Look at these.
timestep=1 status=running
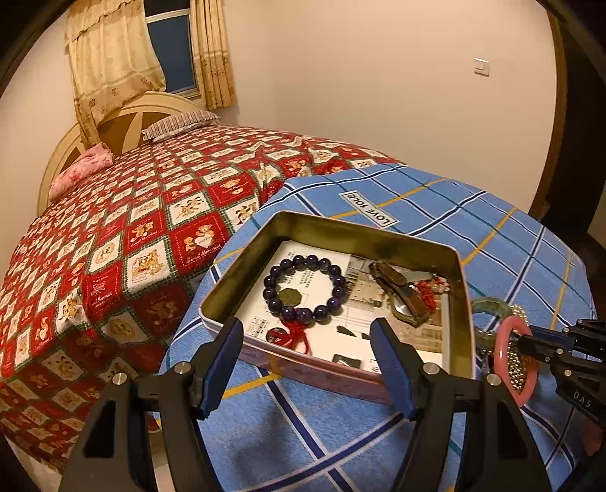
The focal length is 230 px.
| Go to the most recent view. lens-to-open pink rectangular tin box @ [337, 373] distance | 12.8 centimetres |
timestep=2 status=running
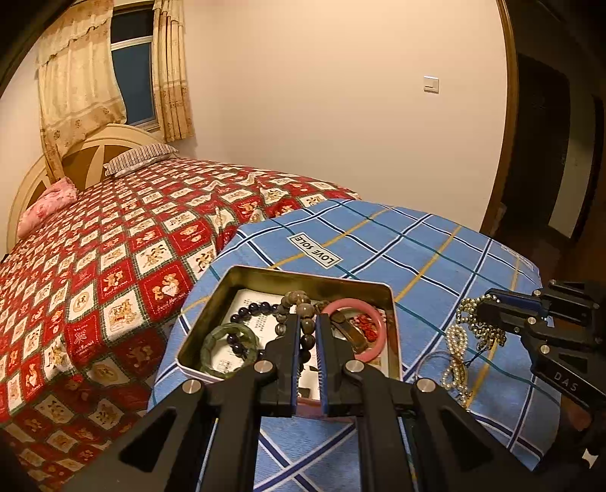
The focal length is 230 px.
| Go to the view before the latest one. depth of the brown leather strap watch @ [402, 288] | 20.5 centimetres |
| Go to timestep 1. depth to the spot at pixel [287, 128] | 204.9 centimetres |
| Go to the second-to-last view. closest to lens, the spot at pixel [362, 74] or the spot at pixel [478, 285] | the spot at pixel [478, 285] |
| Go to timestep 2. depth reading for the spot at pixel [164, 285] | 34.2 centimetres |
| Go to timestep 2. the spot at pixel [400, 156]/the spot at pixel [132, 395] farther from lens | the spot at pixel [400, 156] |
